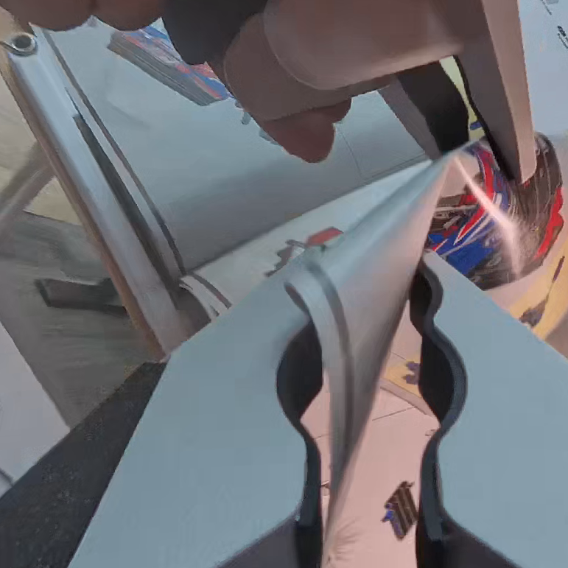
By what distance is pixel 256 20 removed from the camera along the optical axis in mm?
158

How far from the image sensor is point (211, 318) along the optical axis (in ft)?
0.853

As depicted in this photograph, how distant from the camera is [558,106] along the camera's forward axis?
362 mm

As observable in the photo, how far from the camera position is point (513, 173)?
0.155 metres

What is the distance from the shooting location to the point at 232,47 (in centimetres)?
16.4

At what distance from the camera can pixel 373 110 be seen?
0.303 metres
